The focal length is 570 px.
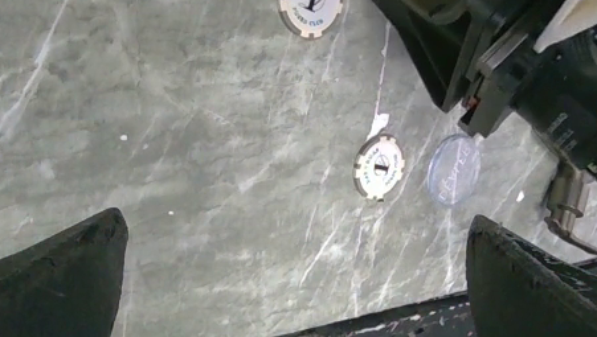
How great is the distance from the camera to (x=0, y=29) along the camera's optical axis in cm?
21.7

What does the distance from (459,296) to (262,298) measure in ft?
0.629

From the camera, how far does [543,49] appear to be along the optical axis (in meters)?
0.193

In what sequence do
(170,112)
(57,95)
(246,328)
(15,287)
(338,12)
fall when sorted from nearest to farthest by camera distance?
(15,287), (57,95), (170,112), (338,12), (246,328)

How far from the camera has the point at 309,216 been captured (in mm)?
329

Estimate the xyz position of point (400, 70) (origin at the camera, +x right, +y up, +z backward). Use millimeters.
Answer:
(62, 59, -343)

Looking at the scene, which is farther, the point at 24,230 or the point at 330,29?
the point at 330,29

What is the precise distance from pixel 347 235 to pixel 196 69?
0.144 metres

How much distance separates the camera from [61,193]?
0.805 ft

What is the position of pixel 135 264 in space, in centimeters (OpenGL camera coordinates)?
(-7.6, -4.6, -27.4)

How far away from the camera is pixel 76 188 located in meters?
0.249

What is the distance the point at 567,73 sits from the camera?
0.208 meters

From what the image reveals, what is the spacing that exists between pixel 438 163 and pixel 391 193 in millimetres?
42

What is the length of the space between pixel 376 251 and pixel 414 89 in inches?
4.21

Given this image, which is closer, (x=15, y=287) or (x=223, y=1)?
(x=15, y=287)

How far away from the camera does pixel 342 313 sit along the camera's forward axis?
1.198ft

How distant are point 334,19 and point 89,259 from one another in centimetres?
21.3

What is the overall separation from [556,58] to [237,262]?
0.187 m

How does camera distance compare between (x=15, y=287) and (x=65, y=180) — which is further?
(x=65, y=180)

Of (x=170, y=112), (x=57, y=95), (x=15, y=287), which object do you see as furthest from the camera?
(x=170, y=112)

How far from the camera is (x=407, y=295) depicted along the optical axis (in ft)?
1.307

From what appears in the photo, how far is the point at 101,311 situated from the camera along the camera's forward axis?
0.132 metres

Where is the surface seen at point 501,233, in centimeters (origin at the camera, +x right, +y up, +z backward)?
(4.5, -1.4, -12.4)
